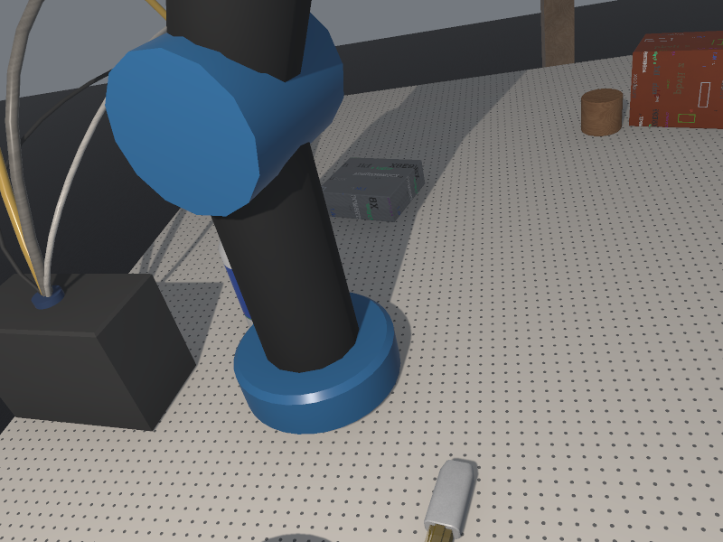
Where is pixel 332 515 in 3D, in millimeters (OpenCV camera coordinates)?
(-16, 134, 331)

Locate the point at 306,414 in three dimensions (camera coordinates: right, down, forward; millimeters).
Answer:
(-33, 87, 365)

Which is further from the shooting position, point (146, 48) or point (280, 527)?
point (280, 527)

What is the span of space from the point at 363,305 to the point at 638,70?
15.72 inches

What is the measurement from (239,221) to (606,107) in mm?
454

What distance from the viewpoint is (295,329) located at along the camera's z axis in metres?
0.357

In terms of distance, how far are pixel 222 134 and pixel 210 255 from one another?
1.118ft

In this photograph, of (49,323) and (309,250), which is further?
(49,323)

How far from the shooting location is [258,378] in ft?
1.247

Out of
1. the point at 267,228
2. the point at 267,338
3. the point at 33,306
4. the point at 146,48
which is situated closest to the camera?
the point at 146,48

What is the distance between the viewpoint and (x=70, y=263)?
101.98 inches

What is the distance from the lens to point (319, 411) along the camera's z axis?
14.32 inches

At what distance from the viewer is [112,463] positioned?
0.394 meters

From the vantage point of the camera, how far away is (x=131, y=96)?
0.275 metres

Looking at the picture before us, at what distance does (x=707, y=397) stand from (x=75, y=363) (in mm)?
382

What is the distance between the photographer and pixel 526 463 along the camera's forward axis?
13.09 inches

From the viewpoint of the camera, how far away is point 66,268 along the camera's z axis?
2.558 metres

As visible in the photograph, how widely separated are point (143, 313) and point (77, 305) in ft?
0.134

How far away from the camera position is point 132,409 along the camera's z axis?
1.305ft

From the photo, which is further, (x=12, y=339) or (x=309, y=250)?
(x=12, y=339)

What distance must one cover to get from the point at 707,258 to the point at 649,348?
109 mm

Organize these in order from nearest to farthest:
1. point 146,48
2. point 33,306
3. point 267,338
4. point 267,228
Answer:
point 146,48
point 267,228
point 267,338
point 33,306

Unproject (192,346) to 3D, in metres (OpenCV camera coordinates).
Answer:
(-0.134, 0.060, 0.479)
